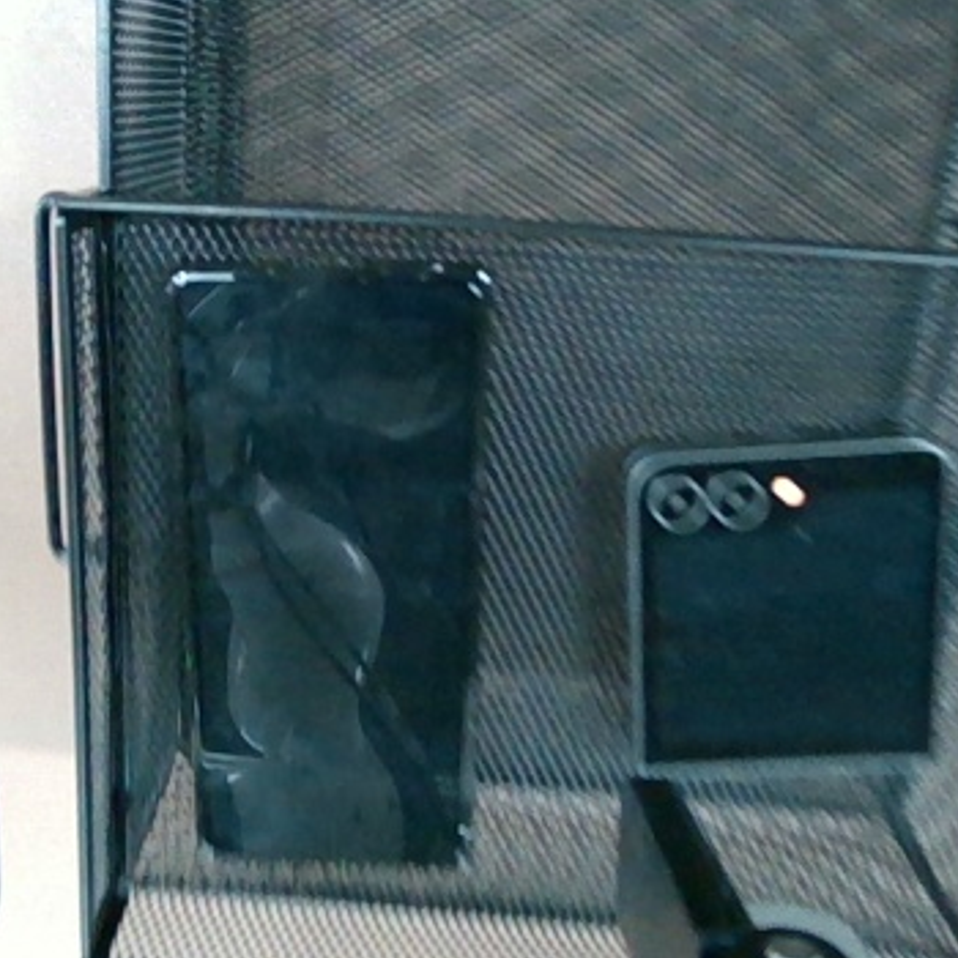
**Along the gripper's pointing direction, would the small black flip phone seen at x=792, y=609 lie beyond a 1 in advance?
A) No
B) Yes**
B

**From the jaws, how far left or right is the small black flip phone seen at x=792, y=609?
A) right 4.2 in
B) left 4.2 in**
A

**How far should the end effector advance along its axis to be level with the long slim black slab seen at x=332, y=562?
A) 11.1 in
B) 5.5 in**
B

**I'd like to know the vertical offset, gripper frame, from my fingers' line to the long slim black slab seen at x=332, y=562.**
up 0.1 in

